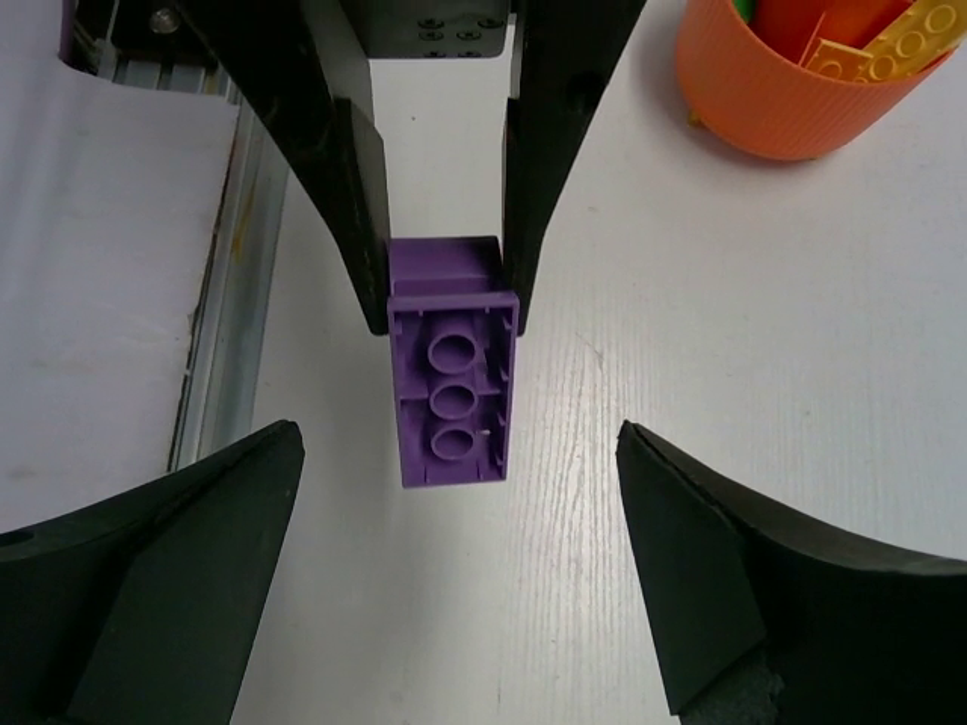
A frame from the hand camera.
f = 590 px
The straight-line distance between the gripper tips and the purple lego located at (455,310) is 0.032 m.
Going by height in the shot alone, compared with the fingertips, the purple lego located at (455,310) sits higher.
